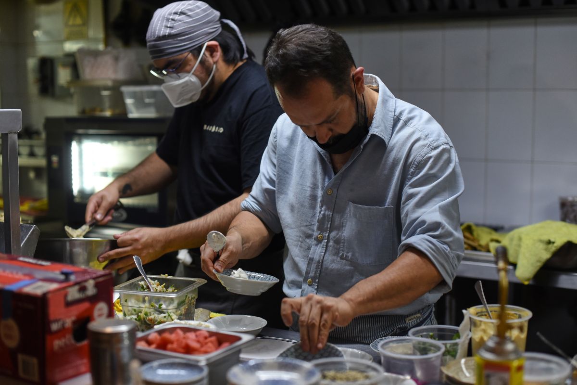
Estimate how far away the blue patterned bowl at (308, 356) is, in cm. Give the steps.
Endpoints: (280, 353), (343, 356)
Physical span ≈ 13.8 cm
Span in pixels = √((343 − 280)² + (356 − 353)²) = 63 px
Focal length ≈ 620 px
Distance from the camera = focal length × physical span ÷ span in pixels = 620 × 13.8 ÷ 63 = 135.8 cm
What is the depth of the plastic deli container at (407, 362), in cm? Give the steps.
Endpoints: (378, 349), (444, 349)
Physical span ≈ 14.0 cm
Span in pixels = 444 − 378 = 66 px
Distance from the camera = focal length × physical span ÷ span in pixels = 620 × 14.0 ÷ 66 = 131.5 cm
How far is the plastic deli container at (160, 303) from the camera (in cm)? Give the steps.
Endpoints: (120, 302), (206, 282)
Physical span ≈ 23.4 cm
Span in pixels = √((206 − 120)² + (302 − 282)²) = 88 px
Distance from the camera = focal length × physical span ÷ span in pixels = 620 × 23.4 ÷ 88 = 164.9 cm
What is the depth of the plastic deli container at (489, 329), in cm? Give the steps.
Endpoints: (468, 315), (532, 315)
Physical span ≈ 14.2 cm
Span in pixels = 532 − 468 = 64 px
Distance from the camera = focal length × physical span ÷ span in pixels = 620 × 14.2 ÷ 64 = 137.6 cm
